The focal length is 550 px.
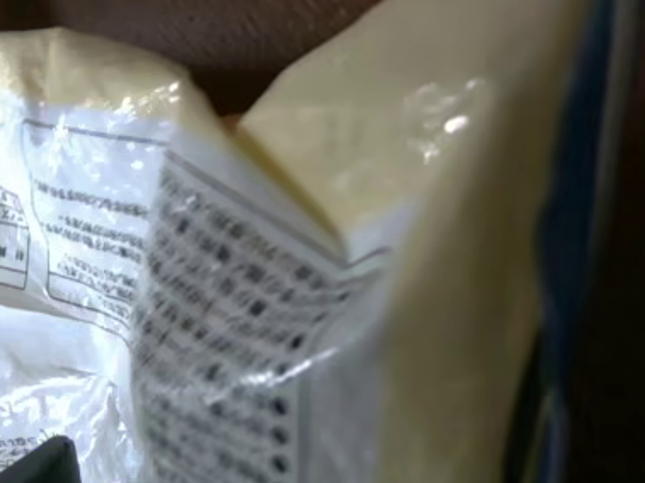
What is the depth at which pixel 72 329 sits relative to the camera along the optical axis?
108 millimetres

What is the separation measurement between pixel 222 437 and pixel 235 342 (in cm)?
1.4

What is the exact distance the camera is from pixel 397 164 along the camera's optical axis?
0.254ft

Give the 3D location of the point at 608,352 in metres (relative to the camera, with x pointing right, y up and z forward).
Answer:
(0.043, -0.017, 0.088)

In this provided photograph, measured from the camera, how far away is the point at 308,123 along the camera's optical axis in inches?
3.28

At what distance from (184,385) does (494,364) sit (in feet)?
0.147

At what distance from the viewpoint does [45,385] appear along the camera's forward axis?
115mm

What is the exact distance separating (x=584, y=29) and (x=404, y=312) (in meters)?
0.047

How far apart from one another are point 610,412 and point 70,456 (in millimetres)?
86

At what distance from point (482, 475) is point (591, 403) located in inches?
0.92

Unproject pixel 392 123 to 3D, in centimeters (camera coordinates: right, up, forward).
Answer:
(0.9, 1.6, 7.9)

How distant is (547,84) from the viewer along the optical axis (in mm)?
81

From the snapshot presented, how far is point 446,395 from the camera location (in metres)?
0.075

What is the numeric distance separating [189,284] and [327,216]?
0.95 inches

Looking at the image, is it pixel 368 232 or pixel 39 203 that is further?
pixel 39 203

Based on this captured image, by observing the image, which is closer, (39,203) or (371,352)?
(371,352)

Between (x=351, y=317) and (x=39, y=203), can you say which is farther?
(x=39, y=203)

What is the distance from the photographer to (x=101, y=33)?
0.136 m

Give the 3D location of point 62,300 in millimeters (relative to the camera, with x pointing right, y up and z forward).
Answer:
(-54, -12, 108)

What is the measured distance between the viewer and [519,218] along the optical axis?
8.2cm

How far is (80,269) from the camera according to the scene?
10.2 cm
